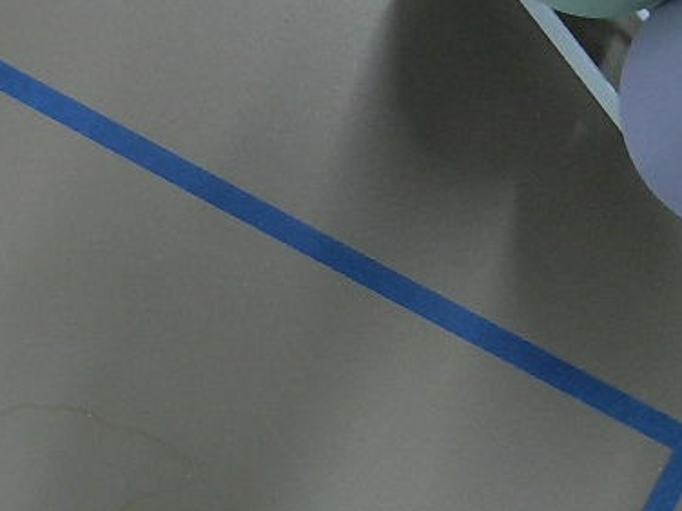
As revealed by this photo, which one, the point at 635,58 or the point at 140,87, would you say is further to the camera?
the point at 140,87

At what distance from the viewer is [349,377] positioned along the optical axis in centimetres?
30.3

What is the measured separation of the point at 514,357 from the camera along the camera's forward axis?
1.003 feet

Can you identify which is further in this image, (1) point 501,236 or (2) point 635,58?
(1) point 501,236

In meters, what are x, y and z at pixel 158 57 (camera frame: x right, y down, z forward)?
(-0.067, -0.073, 0.302)

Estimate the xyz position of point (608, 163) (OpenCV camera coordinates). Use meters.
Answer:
(0.096, -0.033, 0.307)

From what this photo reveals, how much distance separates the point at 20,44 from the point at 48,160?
1.76 inches

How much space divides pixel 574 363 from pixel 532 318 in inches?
0.85

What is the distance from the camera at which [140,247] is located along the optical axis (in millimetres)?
301

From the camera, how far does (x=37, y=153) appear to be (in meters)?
0.300

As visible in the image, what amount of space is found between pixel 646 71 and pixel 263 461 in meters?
0.180

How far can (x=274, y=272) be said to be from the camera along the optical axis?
0.994 feet

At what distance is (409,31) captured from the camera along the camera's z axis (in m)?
0.305

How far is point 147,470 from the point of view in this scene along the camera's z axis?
0.301 m

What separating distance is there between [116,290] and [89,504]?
0.078 metres

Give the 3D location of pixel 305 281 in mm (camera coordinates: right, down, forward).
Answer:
(-13, 9, 303)

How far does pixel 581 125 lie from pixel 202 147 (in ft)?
0.450

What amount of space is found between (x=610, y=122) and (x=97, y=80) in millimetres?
187

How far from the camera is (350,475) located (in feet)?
0.995

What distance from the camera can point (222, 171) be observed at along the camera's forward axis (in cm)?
30.2
